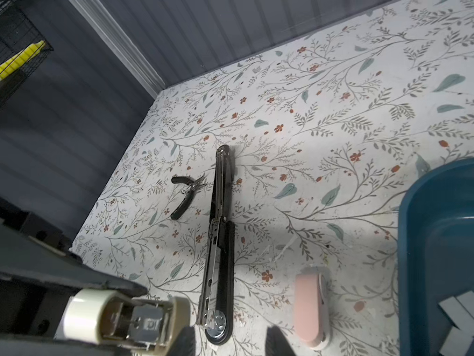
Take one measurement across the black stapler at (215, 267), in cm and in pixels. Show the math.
Real span ≈ 28.4 cm
Endpoints: (214, 344), (218, 148)
Apparent span = √((218 - 214)² + (344 - 148)²) = 196 px
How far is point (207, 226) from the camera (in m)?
0.385
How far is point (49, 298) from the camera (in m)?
0.149
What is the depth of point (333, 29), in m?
0.453
